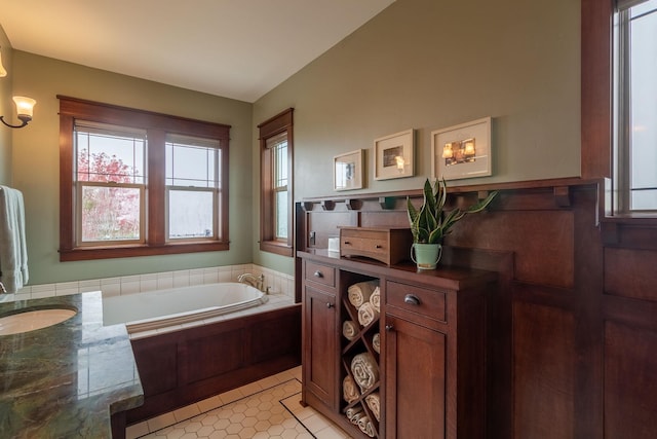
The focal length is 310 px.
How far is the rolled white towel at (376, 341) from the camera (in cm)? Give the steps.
Edge pixels: (378, 332), (378, 354)
Actual span ~ 11.7 cm
Span in the image = 354 - 332 = 22 px
Distance from the camera = focal length * actual span / span in the image = 310 * 11.7 / 22 = 164.9 cm
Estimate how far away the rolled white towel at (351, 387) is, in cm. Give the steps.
Edge pixels: (350, 375), (350, 403)
Actual span ~ 16.3 cm
Span in the image = 403 - 375 = 28 px
Distance from the camera = focal length * actual span / span in the image = 310 * 16.3 / 28 = 180.5 cm
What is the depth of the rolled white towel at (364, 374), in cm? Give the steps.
Edge pixels: (357, 354), (373, 386)
Actual span ~ 20.0 cm
Span in the image = sqrt((373 - 357)**2 + (386 - 354)**2) = 36 px
Distance from the camera = focal length * actual span / span in the image = 310 * 20.0 / 36 = 172.2 cm
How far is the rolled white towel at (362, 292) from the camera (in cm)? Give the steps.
Edge pixels: (348, 300), (378, 281)
Actual span ~ 20.5 cm
Span in the image = sqrt((378 - 348)**2 + (300 - 281)**2) = 36 px
Distance from the camera = focal length * actual span / span in the image = 310 * 20.5 / 36 = 176.5 cm
